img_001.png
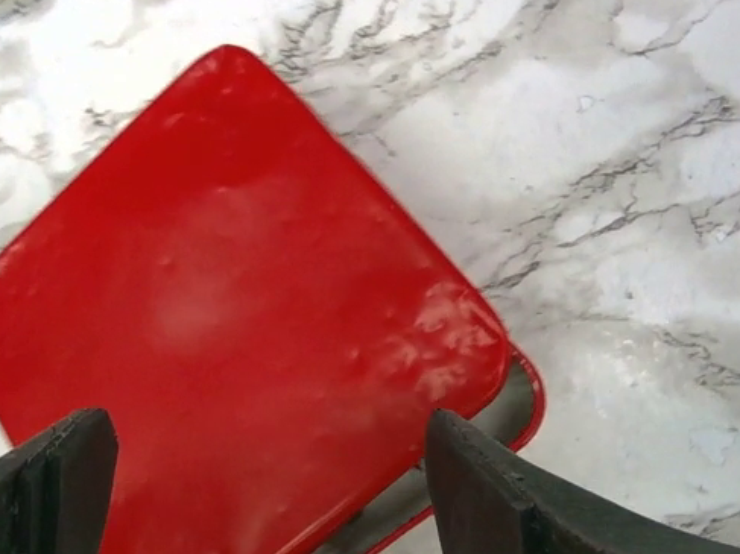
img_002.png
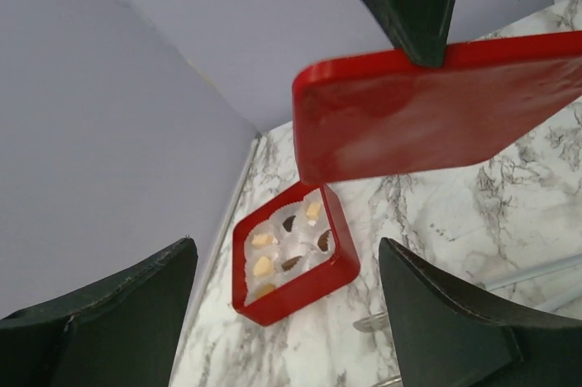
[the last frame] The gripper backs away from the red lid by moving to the left.
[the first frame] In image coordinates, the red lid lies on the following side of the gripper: left.
